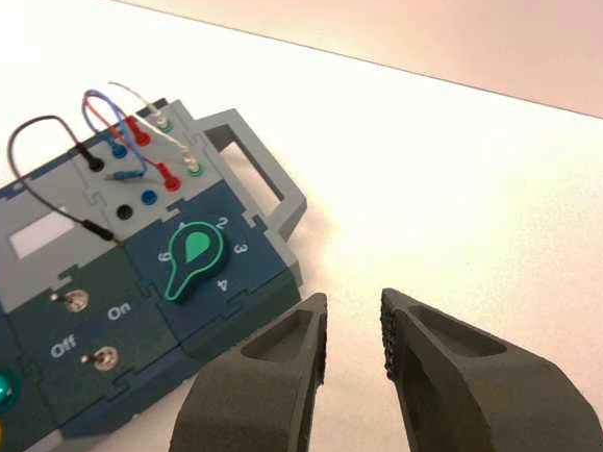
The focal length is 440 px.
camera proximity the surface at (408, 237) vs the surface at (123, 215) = The surface at (123, 215)
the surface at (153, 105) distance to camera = 15.9 inches
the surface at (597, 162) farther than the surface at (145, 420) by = 2.5 inches
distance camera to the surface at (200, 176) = 15.2 inches
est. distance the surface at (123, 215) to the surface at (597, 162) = 18.8 inches
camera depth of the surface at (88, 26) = 23.0 inches
